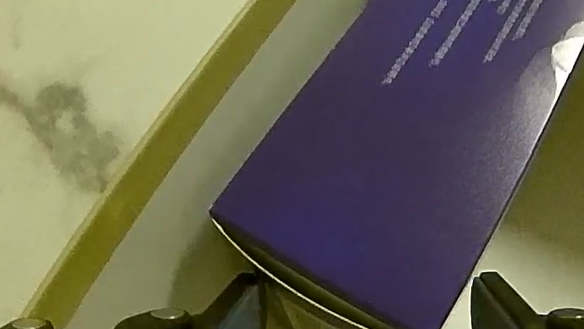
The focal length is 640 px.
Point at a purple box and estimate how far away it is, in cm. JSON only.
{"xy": [369, 202], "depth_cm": 15.4}
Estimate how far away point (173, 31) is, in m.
0.292
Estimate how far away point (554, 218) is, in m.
0.238
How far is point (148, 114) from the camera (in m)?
0.268
